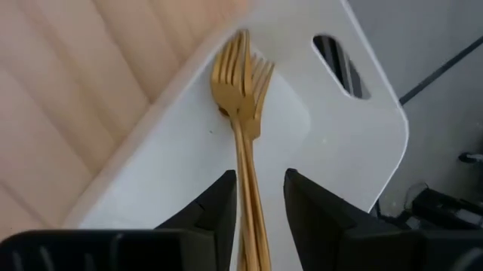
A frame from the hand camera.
Centering the tool tip on the golden fork near (227, 85) calls for a sideways translation of 0.7 in left.
Moving straight along its axis, the tool tip reaches the level of the golden fork near (227, 85) after 2.7 in.
Viewed through the wrist-mounted camera, the golden fork near (227, 85) is displaced vertically from the gripper's boresight by 1.2 in up.
